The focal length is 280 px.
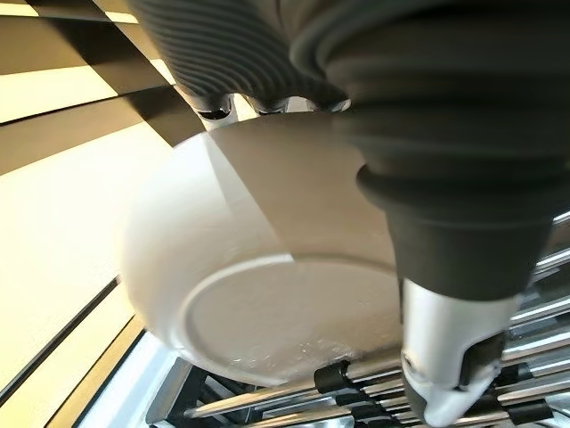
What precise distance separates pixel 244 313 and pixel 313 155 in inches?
3.11

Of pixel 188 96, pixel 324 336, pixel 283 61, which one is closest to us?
pixel 283 61

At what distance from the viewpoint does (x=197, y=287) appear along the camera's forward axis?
0.381 feet

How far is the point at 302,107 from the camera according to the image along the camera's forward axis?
137 mm

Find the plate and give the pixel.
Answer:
[267, 267]

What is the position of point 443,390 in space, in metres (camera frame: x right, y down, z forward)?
(0.044, 0.046, 0.081)

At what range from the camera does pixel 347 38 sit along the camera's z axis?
48mm

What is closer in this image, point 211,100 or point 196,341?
point 211,100

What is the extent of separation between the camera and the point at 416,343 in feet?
0.252

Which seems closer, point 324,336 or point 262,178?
point 262,178

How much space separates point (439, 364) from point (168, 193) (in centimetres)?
10.5

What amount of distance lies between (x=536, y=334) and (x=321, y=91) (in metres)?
0.174

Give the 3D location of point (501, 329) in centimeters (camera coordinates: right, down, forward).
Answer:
(5.1, 2.4, 6.8)

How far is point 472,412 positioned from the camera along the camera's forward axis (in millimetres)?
174

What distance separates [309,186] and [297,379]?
13.6 centimetres

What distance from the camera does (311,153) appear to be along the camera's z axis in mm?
96

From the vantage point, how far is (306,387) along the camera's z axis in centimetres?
17.7

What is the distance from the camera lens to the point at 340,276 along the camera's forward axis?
11.2 centimetres
